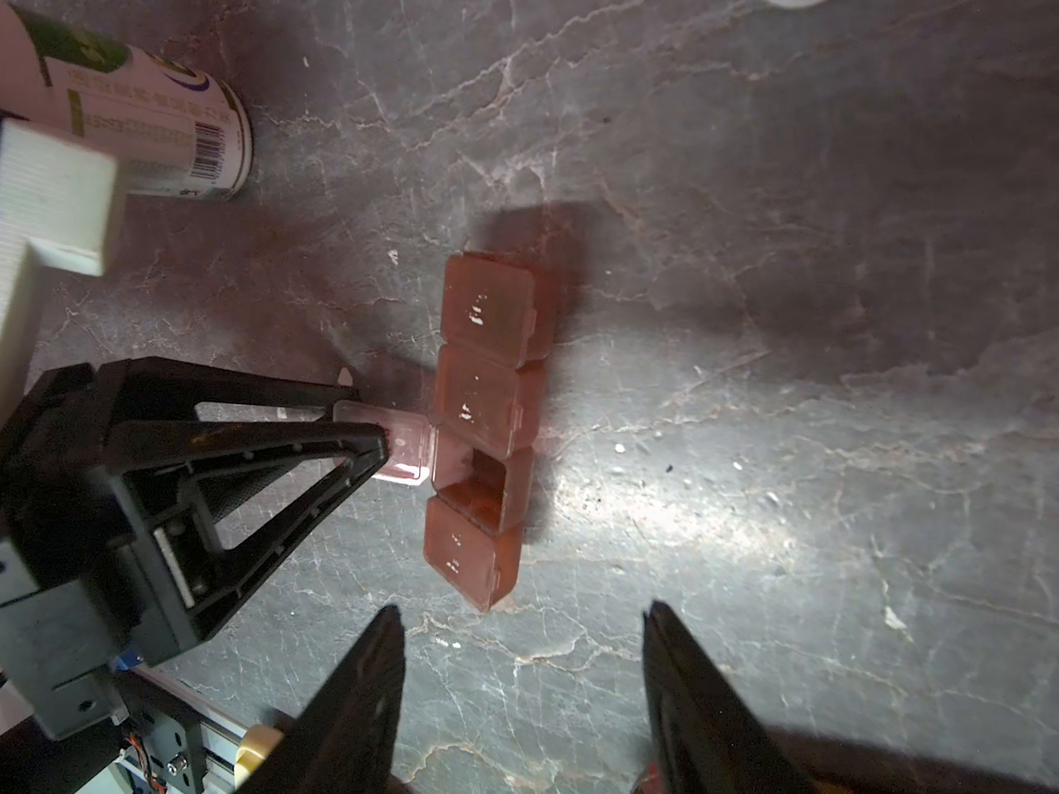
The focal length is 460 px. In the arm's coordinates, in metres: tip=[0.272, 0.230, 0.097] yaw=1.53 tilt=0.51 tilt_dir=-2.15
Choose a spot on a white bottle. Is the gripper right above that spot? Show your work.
White bottle: at (164, 130)
Where the gripper would land: (613, 473)
Gap right in the image ≈ -0.159 m
Gap up in the image ≈ 0.115 m
Image right, in the arm's axes = (cos(yaw), sin(yaw)) = (cos(1.53), sin(1.53)) = (0.041, 0.999)
Image up, in the arm's axes = (-sin(yaw), cos(yaw)) = (-0.999, 0.041)
Move = gap right × image right + gap up × image up = -0.159 × (0.041, 0.999) + 0.115 × (-0.999, 0.041) = (-0.121, -0.154) m
New position = tip + move = (0.272, 0.230) + (-0.121, -0.154) = (0.151, 0.076) m
Length of the move = √((-0.121)² + (-0.154)²) = 0.196 m
Lined up (within 0.02 m)? 0.196 ≥ 0.02, so no
